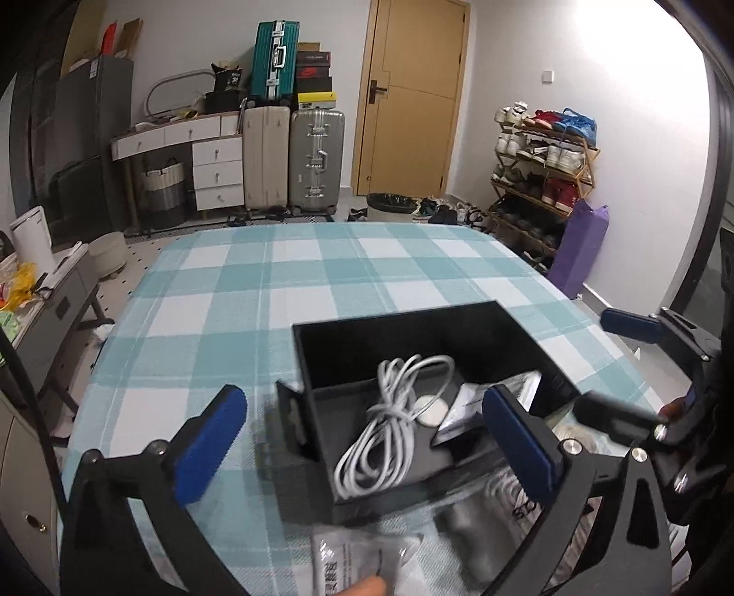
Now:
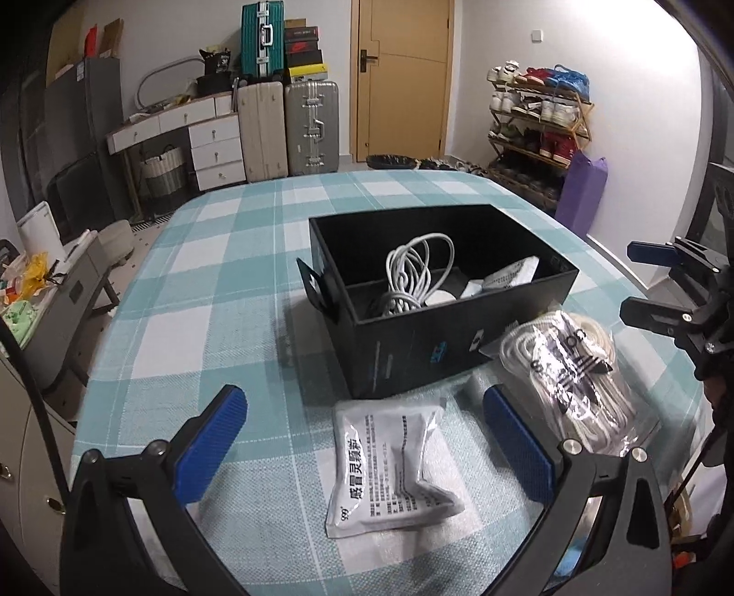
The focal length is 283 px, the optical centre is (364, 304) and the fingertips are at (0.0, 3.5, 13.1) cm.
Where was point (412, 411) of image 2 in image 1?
[389, 543]
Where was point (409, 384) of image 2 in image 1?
[389, 509]
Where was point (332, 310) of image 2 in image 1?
[310, 448]
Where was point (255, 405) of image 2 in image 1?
[235, 514]
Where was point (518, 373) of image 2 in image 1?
[499, 514]
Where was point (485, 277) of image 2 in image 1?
[481, 385]
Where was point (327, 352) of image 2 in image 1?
[307, 466]
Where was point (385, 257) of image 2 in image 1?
[376, 367]
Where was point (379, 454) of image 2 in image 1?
[354, 576]
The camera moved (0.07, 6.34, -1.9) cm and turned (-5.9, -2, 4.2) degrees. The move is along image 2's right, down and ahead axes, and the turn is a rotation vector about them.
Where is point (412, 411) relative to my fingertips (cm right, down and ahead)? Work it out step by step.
Same point in image 1: (389, 543)
Lens distortion: too large to triangulate
Depth by eye ≈ 14.9 cm
Right of the camera ≈ 2.7 cm
Down from the camera ≈ 6.0 cm
Offset = (right, down, depth) - fingertips = (2.7, 6.0, 14.9) - (0.0, 3.5, 13.1) = (2.7, 2.5, 1.8) cm
Is that point where the fingertips would close? no
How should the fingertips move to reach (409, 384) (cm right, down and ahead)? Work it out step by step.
Same point in image 1: (389, 509)
Lens distortion: too large to triangulate
Depth by eye ≈ 17.3 cm
Right of the camera ≈ 2.9 cm
Down from the camera ≈ 5.1 cm
Offset = (right, down, depth) - fingertips = (2.9, 5.1, 17.3) - (0.0, 3.5, 13.1) = (2.9, 1.6, 4.2) cm
Is that point where the fingertips would close? no
